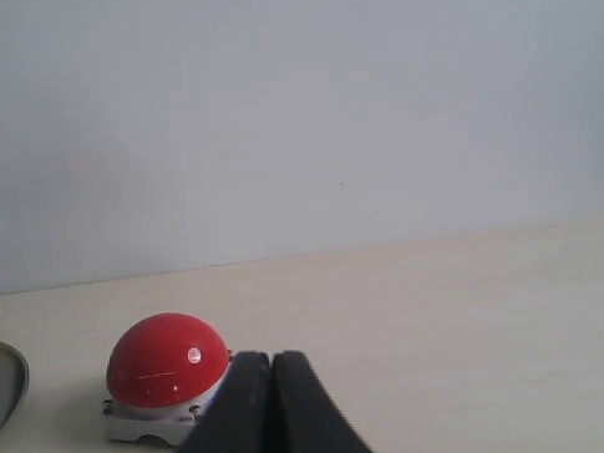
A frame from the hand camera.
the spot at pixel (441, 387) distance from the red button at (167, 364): 21 centimetres
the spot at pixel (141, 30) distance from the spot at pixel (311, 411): 55 centimetres
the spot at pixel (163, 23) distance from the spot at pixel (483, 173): 37 centimetres
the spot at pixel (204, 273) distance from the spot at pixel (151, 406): 29 centimetres
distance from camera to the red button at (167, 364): 43 centimetres
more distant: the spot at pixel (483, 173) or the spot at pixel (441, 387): the spot at pixel (483, 173)
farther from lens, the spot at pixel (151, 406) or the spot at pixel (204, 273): the spot at pixel (204, 273)
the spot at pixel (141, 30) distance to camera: 58 centimetres
